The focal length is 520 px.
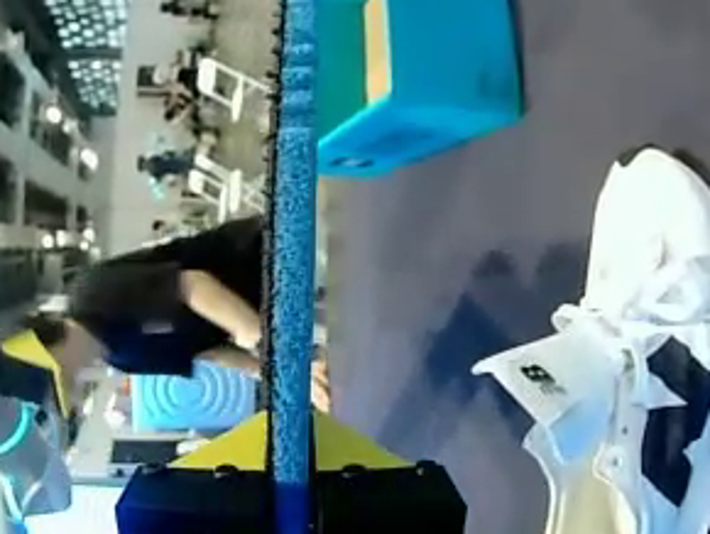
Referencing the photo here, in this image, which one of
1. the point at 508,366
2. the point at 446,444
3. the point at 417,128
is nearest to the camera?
the point at 508,366

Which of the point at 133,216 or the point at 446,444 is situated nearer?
the point at 446,444

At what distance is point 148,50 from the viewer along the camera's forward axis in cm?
578.6

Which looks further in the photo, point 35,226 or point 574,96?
point 35,226

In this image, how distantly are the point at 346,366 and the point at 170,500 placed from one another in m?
0.827

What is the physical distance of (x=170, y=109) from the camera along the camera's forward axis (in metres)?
5.952

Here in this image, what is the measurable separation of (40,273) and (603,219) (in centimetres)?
721.9

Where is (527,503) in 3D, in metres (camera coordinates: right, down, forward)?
(0.167, 0.224, 0.433)

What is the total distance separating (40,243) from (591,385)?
721.6 cm

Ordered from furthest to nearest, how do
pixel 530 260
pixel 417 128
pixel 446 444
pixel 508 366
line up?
pixel 446 444
pixel 417 128
pixel 530 260
pixel 508 366

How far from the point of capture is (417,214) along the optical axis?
646 mm

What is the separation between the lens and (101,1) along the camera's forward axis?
5613mm

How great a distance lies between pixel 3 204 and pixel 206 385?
4.835 m

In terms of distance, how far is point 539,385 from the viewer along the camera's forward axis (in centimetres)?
21.8

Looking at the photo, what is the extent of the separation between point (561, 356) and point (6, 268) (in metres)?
7.231

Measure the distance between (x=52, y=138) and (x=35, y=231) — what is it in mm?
1305

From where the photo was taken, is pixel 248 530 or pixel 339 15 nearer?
pixel 248 530

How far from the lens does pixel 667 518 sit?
23.1 centimetres

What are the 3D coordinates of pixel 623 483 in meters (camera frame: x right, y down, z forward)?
(0.140, 0.112, 0.223)

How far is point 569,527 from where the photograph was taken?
0.279 m

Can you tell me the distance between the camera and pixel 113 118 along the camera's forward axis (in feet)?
19.948

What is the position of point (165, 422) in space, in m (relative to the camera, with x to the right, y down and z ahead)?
(-1.186, 1.018, 3.039)

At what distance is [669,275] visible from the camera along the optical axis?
0.794 ft
